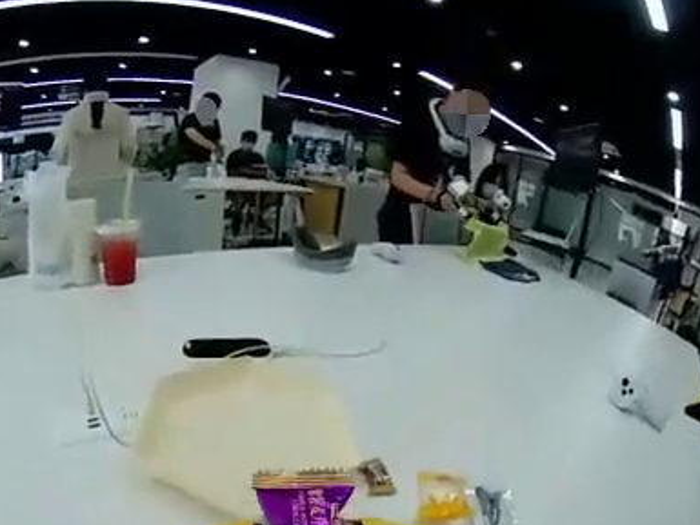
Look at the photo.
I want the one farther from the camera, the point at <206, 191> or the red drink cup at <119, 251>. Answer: point at <206, 191>
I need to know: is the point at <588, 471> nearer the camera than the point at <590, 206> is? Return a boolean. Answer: true
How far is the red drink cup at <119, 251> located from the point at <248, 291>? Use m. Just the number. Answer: 0.3
